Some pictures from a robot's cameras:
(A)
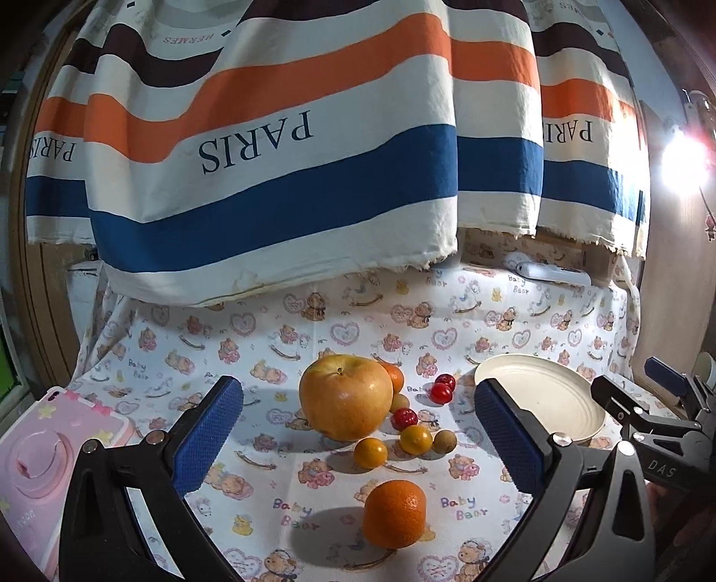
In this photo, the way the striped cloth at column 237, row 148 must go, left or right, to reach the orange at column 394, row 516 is right.
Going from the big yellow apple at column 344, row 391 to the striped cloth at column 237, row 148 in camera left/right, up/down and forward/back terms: 11.2 centimetres left, 22.5 centimetres up and 2.4 centimetres forward.
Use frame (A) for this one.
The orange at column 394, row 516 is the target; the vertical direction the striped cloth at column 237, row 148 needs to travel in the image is down.
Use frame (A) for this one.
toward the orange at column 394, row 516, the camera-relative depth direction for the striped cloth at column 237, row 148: closer
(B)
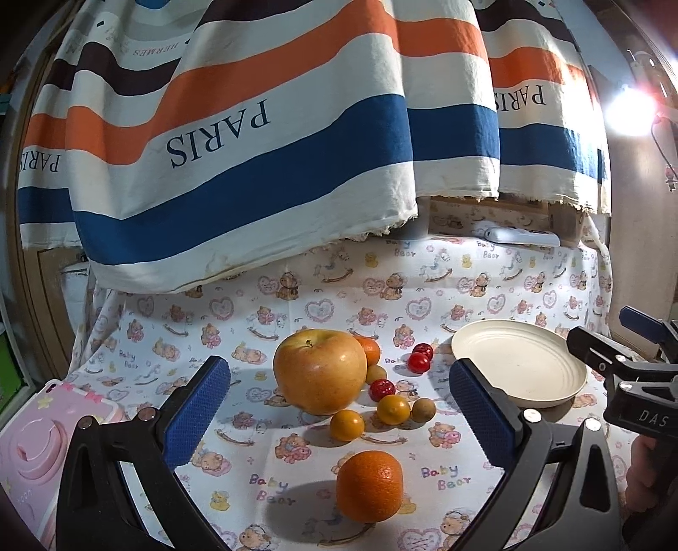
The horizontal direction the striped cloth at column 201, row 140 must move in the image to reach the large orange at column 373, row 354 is right.
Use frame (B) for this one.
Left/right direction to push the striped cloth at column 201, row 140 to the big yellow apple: right.
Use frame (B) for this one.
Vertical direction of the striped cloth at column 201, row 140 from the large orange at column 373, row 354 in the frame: up
